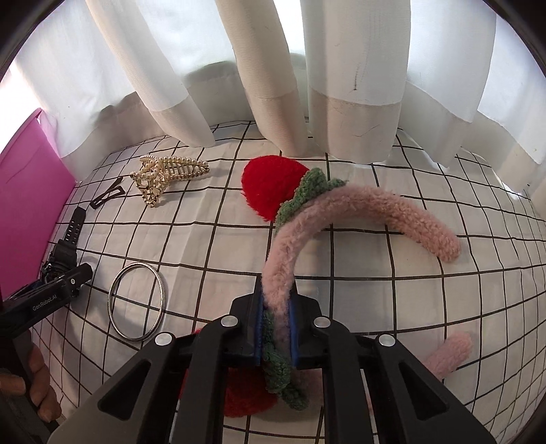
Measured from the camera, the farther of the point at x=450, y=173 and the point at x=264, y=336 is the point at x=450, y=173.
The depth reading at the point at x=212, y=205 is 18.3cm.
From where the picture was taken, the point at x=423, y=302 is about 12.1cm away.
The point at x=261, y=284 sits 10.0cm from the camera.
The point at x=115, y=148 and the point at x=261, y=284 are 38.4cm apart.
